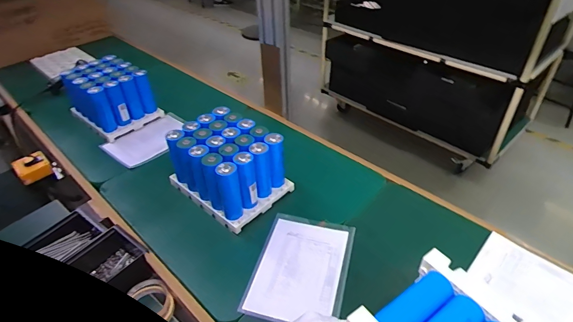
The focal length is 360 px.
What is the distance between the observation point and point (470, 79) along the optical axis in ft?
6.211

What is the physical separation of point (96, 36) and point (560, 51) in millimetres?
2394

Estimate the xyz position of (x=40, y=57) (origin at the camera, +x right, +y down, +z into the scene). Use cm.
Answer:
(-102.0, -43.0, 151.7)

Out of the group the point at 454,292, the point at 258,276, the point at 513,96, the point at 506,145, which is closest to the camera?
the point at 454,292

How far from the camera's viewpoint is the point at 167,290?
700 millimetres

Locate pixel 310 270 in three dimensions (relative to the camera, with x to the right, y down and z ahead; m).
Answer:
(0.045, 0.206, 0.683)

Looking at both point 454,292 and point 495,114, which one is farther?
point 495,114

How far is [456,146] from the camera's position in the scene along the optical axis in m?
2.114

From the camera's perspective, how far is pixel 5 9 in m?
1.332

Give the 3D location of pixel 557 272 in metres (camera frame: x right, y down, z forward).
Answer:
(0.494, 0.204, 0.662)

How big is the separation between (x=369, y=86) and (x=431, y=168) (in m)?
0.661

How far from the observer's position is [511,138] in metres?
2.183

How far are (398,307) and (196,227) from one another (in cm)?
47.7

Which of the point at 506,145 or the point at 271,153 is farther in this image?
the point at 506,145

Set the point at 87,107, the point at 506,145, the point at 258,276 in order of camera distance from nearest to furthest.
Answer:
the point at 258,276 < the point at 87,107 < the point at 506,145

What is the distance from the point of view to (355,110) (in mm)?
2642

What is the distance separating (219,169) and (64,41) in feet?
4.522

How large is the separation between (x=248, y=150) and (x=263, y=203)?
0.127 m

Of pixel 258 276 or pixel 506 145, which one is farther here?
pixel 506 145

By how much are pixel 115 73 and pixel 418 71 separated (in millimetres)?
1663

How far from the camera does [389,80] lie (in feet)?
7.510

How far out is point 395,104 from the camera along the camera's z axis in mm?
2288

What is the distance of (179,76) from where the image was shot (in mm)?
1369
